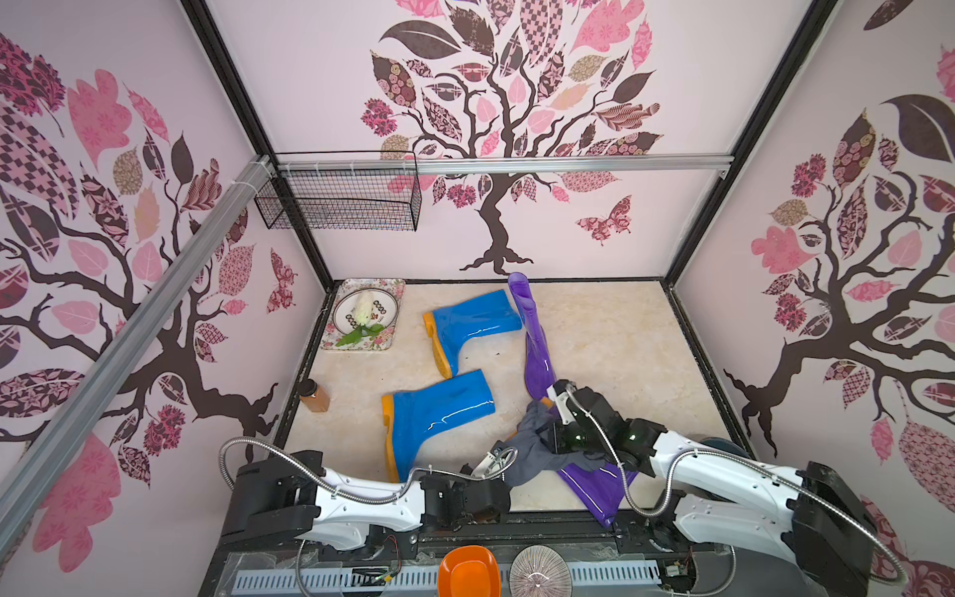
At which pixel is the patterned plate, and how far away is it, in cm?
(384, 309), 114.5 cm
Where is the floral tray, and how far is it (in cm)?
(334, 335), 108.6 cm
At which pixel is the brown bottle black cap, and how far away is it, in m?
(315, 398), 0.876 m
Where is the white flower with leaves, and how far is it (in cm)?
(363, 303), 110.8 cm
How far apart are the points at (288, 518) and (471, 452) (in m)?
0.498
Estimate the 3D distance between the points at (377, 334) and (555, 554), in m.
0.722
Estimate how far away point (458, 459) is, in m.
0.860
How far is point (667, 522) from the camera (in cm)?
64.1
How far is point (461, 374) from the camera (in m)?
0.994
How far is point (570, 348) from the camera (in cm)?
105.8
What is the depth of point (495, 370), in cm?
101.2
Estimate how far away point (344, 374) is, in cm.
101.6
